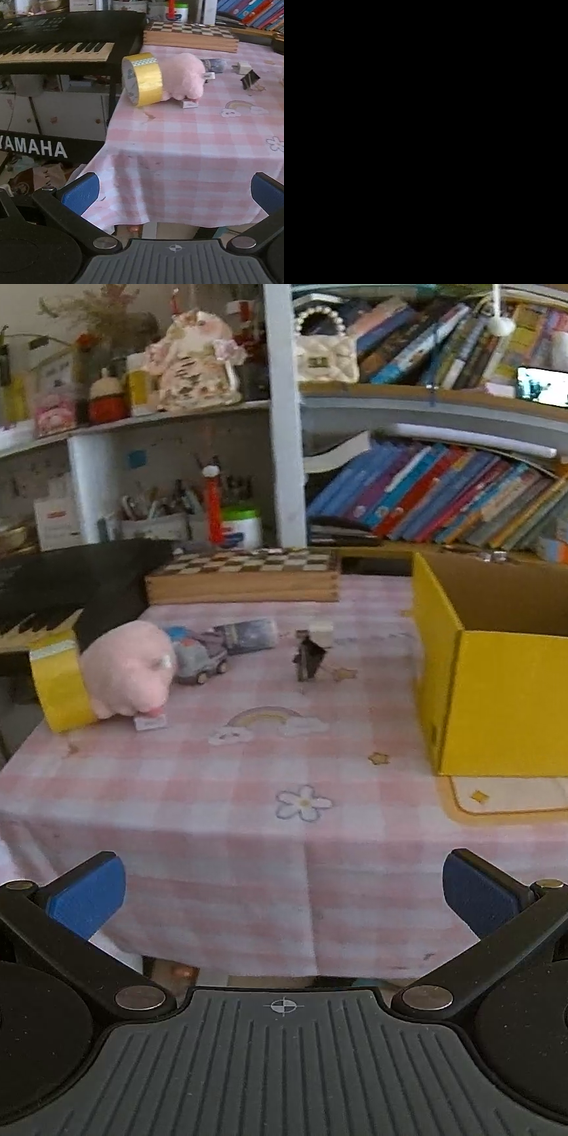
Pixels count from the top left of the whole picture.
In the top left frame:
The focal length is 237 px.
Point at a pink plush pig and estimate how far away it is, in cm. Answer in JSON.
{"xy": [184, 77], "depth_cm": 36.7}
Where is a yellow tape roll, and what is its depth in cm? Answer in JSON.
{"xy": [142, 79], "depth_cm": 35.9}
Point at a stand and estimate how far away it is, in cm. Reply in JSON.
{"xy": [35, 145], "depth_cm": 84.9}
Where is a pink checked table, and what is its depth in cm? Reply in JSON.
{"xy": [214, 136], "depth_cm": 35.7}
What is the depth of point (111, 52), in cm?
57.2
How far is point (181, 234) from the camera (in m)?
0.942
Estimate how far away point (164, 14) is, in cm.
81.2
